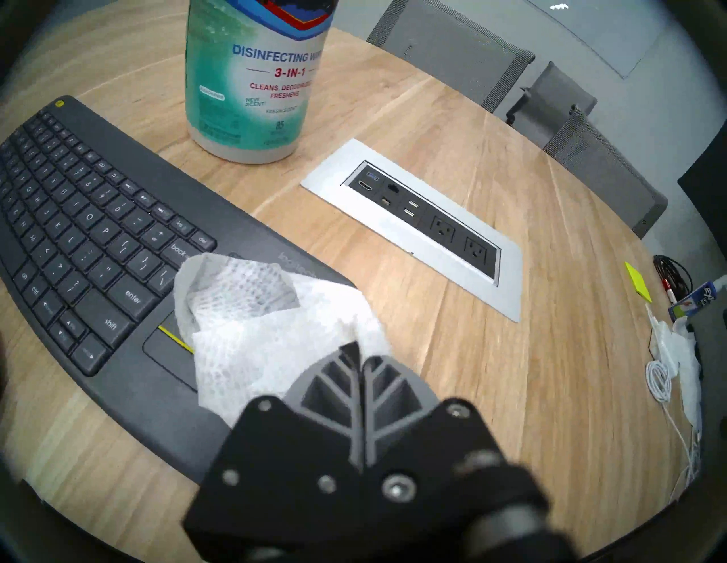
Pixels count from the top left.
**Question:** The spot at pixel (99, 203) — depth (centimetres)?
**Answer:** ~14.7cm

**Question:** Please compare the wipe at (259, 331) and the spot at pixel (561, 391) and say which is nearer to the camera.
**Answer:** the wipe at (259, 331)

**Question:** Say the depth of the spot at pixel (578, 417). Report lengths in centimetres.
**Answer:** ~22.2cm

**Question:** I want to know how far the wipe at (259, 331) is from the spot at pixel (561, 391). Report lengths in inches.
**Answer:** ~10.6in

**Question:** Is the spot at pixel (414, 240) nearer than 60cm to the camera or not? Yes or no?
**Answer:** yes

